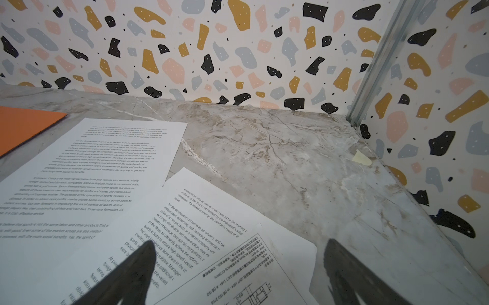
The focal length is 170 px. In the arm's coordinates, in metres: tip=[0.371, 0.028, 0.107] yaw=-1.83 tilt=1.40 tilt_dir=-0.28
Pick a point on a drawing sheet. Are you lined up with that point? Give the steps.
Drawing sheet: pixel (236, 277)
Spot straight below the gripper: (231, 303)
Gap right in the image: about 0.003 m
Gap up in the image: about 0.018 m
Image right, in the arm's axes = (cos(yaw), sin(yaw)) = (cos(-1.83), sin(-1.83)) = (-0.256, -0.967)
Image up, in the arm's axes = (-sin(yaw), cos(yaw)) = (0.967, -0.256)
Move = gap right * image right + gap up * image up = 0.003 * (-0.256, -0.967) + 0.018 * (0.967, -0.256) = (0.017, -0.008) m
Target = tip + move = (0.371, 0.028) + (0.017, -0.008) = (0.388, 0.020) m
Distance to move = sqrt(0.017^2 + (-0.008)^2) = 0.019 m
Lined up (within 0.02 m)? 0.019 < 0.02, so yes
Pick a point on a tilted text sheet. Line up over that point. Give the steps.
Tilted text sheet: pixel (201, 219)
Spot straight below the gripper: (231, 303)
Gap right in the image: about -0.038 m
Gap up in the image: about 0.075 m
Image right, in the arm's axes = (cos(yaw), sin(yaw)) = (cos(-1.83), sin(-1.83)) = (-0.256, -0.967)
Image up, in the arm's axes = (-sin(yaw), cos(yaw)) = (0.967, -0.256)
Move = gap right * image right + gap up * image up = -0.038 * (-0.256, -0.967) + 0.075 * (0.967, -0.256) = (0.082, 0.018) m
Target = tip + move = (0.371, 0.028) + (0.082, 0.018) = (0.453, 0.046) m
Distance to move = sqrt(0.082^2 + 0.018^2) = 0.084 m
Lined up already (within 0.02 m)? 0.084 >= 0.02, so no
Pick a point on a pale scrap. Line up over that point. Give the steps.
Pale scrap: pixel (361, 158)
Spot straight below the gripper: (231, 303)
Gap right in the image: about 0.233 m
Gap up in the image: about 0.197 m
Image right, in the arm's axes = (cos(yaw), sin(yaw)) = (cos(-1.83), sin(-1.83)) = (-0.256, -0.967)
Image up, in the arm's axes = (-sin(yaw), cos(yaw)) = (0.967, -0.256)
Move = gap right * image right + gap up * image up = 0.233 * (-0.256, -0.967) + 0.197 * (0.967, -0.256) = (0.131, -0.276) m
Target = tip + move = (0.371, 0.028) + (0.131, -0.276) = (0.502, -0.248) m
Distance to move = sqrt(0.131^2 + (-0.276)^2) = 0.306 m
Lined up already (within 0.02 m)? 0.306 >= 0.02, so no
